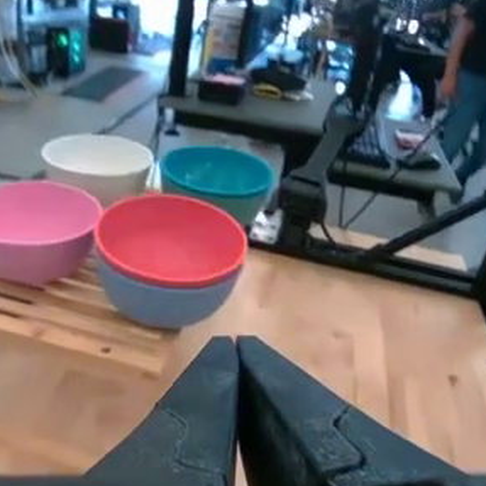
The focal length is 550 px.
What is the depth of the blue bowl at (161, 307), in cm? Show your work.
Real span: about 11.5 cm
Opposite edges: (104, 289), (225, 300)
Span in pixels = sqrt((225 - 104)^2 + (300 - 289)^2) = 121 px
Distance from the camera = focal length * real span / span in pixels = 550 * 11.5 / 121 = 52.3 cm
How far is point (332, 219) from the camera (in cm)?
132.1
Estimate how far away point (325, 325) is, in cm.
87.0
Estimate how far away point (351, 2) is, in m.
0.919
